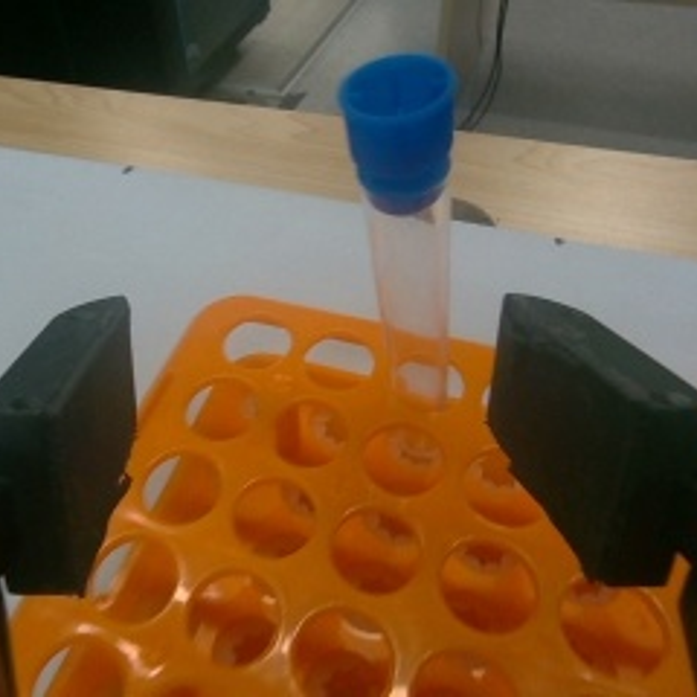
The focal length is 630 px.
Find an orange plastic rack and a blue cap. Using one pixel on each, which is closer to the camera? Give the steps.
Orange plastic rack: pixel (335, 559), depth ≈ 13.0 cm
Blue cap: pixel (396, 94), depth ≈ 9.1 cm
Depths: 9.1 < 13.0
Answer: blue cap
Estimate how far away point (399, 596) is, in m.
0.12
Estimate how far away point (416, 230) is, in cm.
10.5
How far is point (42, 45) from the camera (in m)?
1.25
